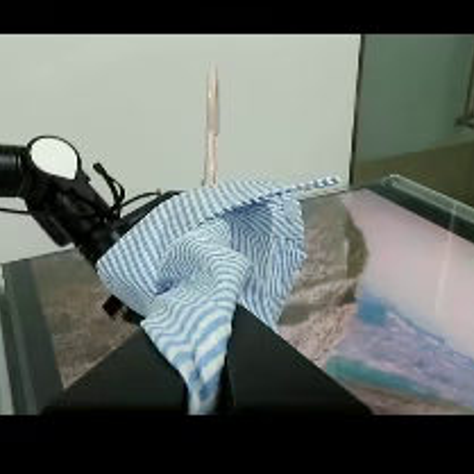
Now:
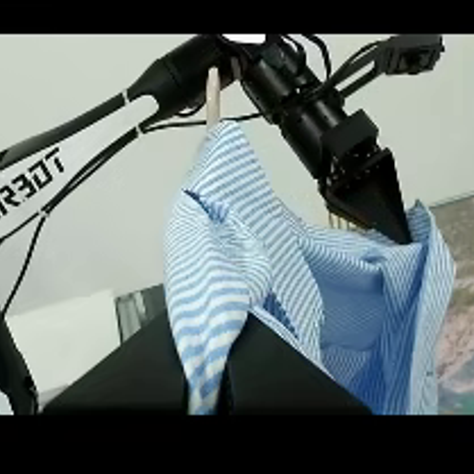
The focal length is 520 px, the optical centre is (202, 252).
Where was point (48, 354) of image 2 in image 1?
out of view
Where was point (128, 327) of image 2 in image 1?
out of view
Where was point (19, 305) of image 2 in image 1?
out of view
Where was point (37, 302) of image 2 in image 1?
out of view
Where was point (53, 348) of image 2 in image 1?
out of view
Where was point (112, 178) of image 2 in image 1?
out of view
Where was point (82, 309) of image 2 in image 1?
out of view
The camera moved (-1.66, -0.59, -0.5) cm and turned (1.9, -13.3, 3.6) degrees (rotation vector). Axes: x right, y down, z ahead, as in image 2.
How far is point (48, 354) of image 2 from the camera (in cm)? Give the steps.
Match in image 1: out of view, so can't triangulate
Estimated depth ≈ 103.5 cm
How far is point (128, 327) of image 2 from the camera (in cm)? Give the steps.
Match in image 1: out of view, so can't triangulate
Estimated depth ≈ 108.3 cm
